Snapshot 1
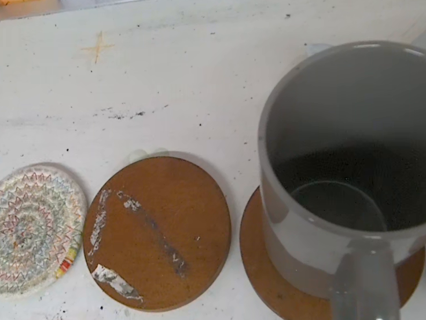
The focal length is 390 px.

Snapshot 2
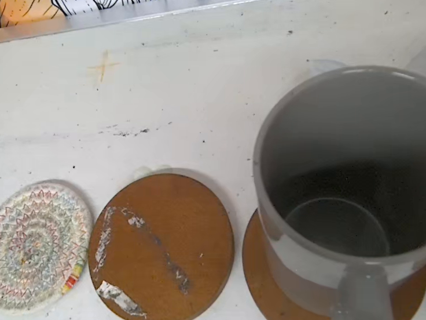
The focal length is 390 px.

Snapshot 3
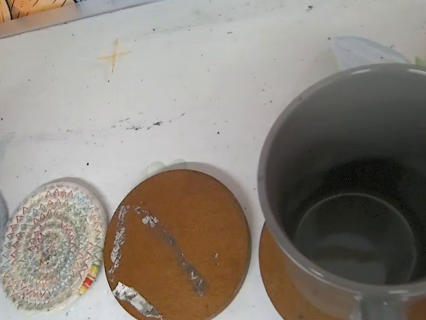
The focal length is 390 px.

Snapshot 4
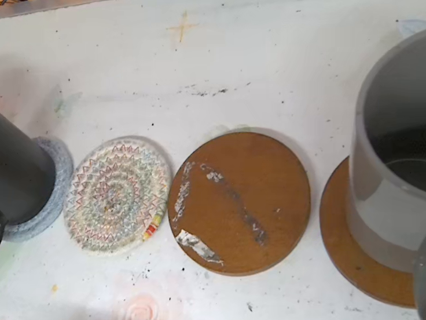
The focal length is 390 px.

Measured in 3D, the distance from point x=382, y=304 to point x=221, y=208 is 0.12 metres.
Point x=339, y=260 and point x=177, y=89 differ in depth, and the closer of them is point x=339, y=260.
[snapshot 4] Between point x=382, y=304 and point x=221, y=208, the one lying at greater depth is point x=221, y=208.
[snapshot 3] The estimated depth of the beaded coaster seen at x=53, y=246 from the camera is 0.30 metres.
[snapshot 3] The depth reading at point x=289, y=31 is 0.34 metres.
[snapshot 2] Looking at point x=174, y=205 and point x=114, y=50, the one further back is point x=114, y=50.
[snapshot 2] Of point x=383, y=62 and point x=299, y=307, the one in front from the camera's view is point x=299, y=307.
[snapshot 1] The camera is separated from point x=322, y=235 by 0.15 metres.
